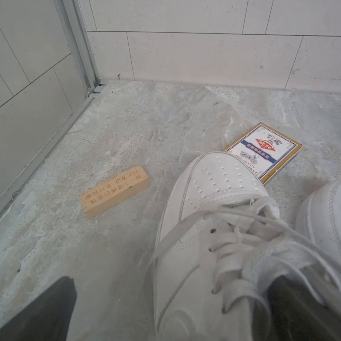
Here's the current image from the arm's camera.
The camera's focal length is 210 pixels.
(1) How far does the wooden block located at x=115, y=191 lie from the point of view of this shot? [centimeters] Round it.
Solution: 22 centimeters
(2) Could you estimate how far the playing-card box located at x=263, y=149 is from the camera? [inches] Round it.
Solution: 10 inches
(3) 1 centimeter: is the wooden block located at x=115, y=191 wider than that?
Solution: Yes
